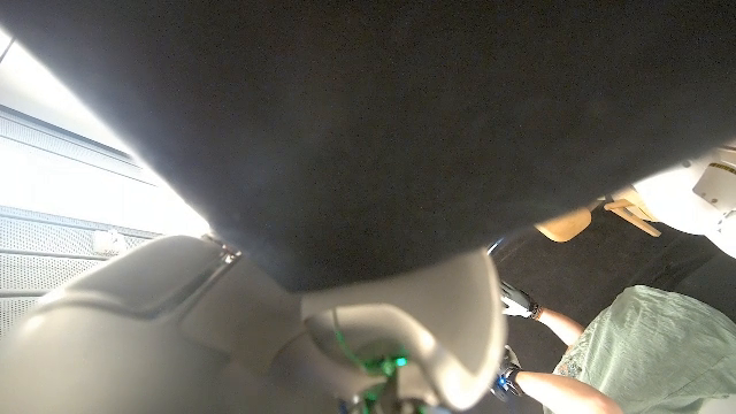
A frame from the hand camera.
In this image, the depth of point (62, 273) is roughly 98 cm.
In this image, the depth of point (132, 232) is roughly 129 cm.
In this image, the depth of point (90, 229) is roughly 117 cm.
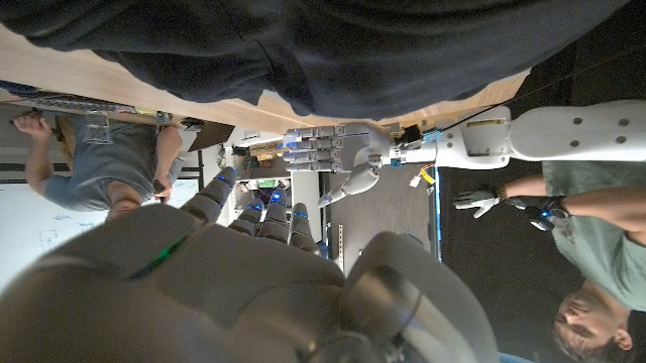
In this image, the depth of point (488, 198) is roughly 158 cm.
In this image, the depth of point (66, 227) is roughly 137 cm.
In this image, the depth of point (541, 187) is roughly 142 cm.
